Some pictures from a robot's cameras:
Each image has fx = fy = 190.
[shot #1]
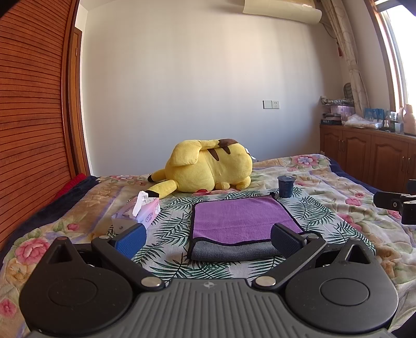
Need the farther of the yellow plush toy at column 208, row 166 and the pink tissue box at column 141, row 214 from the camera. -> The yellow plush toy, it's more distant.
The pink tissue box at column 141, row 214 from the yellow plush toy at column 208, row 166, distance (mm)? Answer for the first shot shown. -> The distance is about 382 millimetres.
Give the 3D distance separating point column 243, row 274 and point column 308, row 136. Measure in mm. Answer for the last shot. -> About 1828 millimetres apart.
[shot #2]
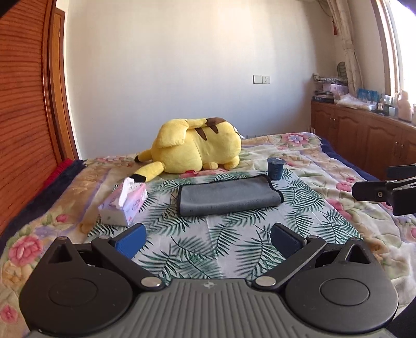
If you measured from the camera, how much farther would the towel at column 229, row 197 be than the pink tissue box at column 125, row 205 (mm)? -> 84 millimetres more distance.
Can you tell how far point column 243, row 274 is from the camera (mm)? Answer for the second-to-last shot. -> The camera is 313 millimetres from point column 243, row 274.
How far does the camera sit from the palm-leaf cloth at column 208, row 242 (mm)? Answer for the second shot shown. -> 391 millimetres, roughly.
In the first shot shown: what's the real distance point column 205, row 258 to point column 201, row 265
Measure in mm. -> Straight line: 18 millimetres.
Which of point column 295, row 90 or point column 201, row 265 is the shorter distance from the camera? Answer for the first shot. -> Point column 201, row 265 is closer to the camera.
